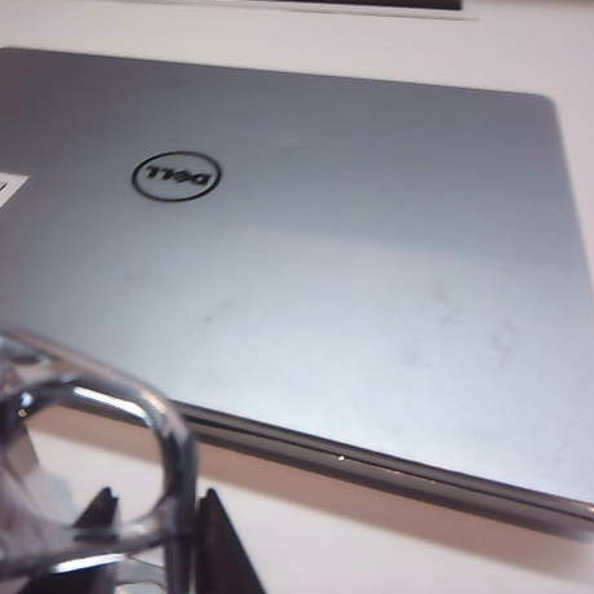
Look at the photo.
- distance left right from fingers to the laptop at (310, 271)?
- My estimate is 4.1 centimetres right.
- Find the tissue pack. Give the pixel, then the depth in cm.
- I don't see the tissue pack anywhere in the frame.
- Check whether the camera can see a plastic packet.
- Nope.
